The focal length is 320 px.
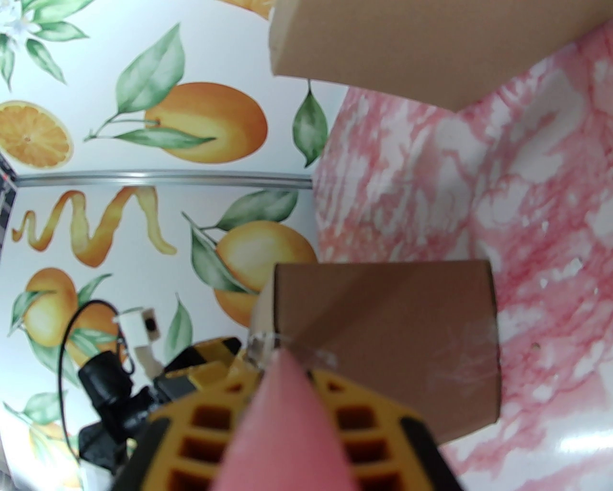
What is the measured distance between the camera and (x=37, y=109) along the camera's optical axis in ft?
1.664

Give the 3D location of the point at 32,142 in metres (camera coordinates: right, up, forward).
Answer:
(-0.681, 0.236, 0.605)

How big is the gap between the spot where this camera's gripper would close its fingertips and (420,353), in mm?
123

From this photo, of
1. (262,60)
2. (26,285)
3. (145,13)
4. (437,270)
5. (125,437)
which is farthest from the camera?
(26,285)

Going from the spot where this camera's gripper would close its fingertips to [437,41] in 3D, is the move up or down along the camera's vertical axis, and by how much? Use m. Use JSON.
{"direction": "up", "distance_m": 0.160}

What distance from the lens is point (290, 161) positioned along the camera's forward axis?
804 mm

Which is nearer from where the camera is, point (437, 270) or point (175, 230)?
point (437, 270)

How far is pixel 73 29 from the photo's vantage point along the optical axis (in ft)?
1.177

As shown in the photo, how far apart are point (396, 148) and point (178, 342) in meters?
0.613

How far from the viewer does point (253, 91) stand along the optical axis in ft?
1.890

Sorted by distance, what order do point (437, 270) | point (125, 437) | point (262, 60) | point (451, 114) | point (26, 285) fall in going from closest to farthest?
point (437, 270), point (451, 114), point (125, 437), point (262, 60), point (26, 285)

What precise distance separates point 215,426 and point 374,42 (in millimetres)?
196

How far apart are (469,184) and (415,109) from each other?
0.413ft

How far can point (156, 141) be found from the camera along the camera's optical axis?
2.278ft

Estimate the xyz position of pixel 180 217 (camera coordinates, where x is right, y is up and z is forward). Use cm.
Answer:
(-27.5, 3.4, 79.3)

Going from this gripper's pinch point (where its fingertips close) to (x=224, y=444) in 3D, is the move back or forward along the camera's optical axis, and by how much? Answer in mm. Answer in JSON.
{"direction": "back", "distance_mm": 36}

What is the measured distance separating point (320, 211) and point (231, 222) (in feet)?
0.791

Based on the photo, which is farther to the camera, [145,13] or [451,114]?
[145,13]

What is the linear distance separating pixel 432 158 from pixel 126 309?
71.1 centimetres

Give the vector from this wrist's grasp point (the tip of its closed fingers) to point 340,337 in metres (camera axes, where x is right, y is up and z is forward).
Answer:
(0.029, -0.013, 0.086)

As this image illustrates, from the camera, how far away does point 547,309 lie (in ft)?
0.471

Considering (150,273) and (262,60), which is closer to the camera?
(262,60)

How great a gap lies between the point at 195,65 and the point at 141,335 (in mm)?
455

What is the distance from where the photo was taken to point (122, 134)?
653 millimetres

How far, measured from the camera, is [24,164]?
26.61 inches

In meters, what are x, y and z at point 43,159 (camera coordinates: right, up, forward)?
(-0.694, 0.203, 0.678)

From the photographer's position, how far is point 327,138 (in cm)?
66.4
